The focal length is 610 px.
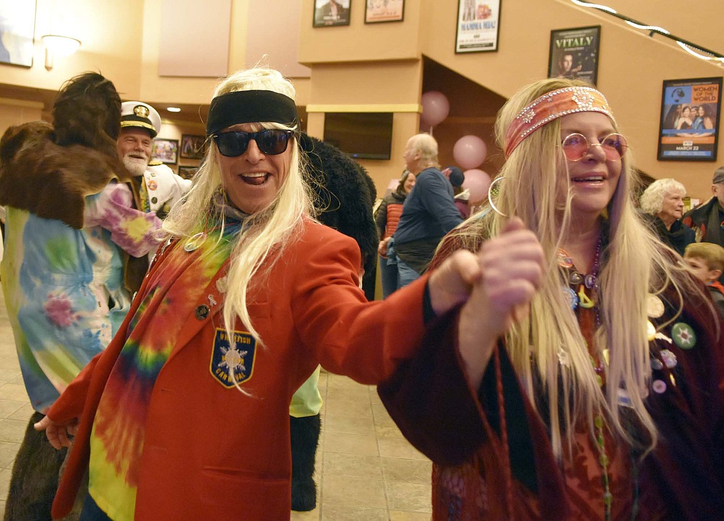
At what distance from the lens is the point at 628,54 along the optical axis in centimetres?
740

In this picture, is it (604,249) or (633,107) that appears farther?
(633,107)

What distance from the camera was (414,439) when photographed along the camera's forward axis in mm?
1010

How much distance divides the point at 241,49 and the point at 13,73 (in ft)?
13.0

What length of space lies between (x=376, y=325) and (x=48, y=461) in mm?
1825

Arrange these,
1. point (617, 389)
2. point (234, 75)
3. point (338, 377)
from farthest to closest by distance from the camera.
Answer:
point (338, 377) → point (234, 75) → point (617, 389)

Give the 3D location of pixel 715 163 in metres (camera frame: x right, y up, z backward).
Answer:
(4.02, 1.10, -6.96)

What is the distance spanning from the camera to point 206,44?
1144 centimetres

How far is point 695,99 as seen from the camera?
7.00 meters

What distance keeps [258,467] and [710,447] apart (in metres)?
0.87

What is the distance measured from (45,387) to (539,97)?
2049 mm

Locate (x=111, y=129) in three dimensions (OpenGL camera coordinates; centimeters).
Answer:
(-101, 53, -245)

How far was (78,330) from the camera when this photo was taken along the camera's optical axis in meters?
2.29

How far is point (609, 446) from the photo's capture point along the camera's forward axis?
1.17 metres

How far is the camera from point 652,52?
23.8 ft

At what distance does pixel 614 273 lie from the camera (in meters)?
1.30

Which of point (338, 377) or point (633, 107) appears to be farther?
point (633, 107)

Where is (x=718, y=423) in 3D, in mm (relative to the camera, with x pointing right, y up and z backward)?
(676, -309, -1157)

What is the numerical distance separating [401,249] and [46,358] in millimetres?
2593

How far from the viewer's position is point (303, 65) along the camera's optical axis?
402 inches

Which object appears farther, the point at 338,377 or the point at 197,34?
the point at 197,34

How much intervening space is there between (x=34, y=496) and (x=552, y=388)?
1.97m

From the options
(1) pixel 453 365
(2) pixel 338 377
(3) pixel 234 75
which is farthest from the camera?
(2) pixel 338 377
